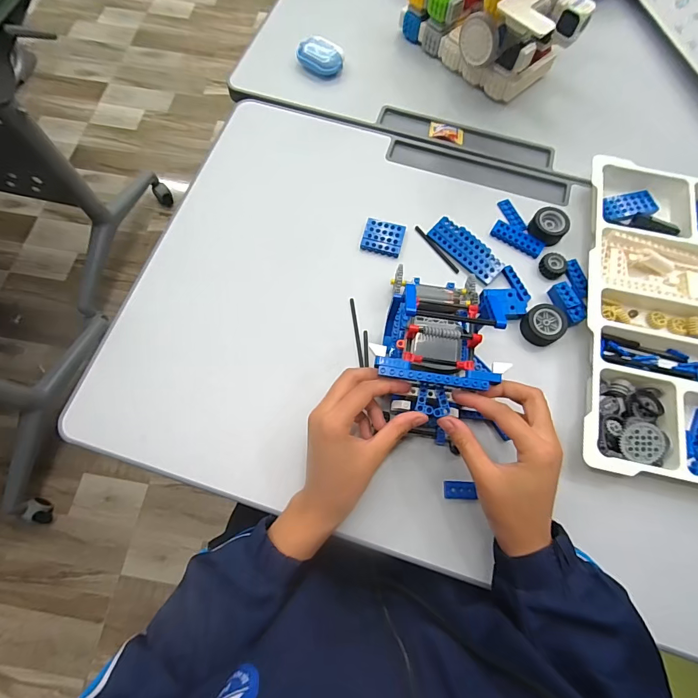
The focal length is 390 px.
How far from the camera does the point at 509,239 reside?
46.9 centimetres

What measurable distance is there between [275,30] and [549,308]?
0.56 m

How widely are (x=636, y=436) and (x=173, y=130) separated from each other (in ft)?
4.95

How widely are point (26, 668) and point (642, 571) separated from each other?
1173 millimetres

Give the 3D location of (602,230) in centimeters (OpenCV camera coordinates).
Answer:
(29.2, -13.6, 44.7)

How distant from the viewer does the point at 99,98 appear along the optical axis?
4.353ft

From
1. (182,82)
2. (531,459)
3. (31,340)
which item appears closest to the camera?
(531,459)

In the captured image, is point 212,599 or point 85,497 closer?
point 212,599

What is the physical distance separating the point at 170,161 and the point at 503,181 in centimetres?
119.4

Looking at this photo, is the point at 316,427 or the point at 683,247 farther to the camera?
the point at 683,247

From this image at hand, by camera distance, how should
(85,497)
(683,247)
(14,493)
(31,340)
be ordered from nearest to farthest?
(683,247) < (14,493) < (85,497) < (31,340)

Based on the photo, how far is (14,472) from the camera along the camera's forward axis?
82.4cm

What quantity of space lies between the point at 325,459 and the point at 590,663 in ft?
0.81

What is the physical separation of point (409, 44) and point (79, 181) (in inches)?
30.11

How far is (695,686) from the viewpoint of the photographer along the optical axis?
0.57 metres

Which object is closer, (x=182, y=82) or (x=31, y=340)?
(x=31, y=340)

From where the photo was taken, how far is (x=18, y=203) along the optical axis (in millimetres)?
1182

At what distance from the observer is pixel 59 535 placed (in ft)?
2.94

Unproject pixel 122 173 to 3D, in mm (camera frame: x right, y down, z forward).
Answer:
(-728, -564, 1248)

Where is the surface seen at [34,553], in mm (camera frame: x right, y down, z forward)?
(-711, 463, 877)

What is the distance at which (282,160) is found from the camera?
0.50 meters

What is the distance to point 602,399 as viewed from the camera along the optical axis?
415 millimetres

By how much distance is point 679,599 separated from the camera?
14.21 inches
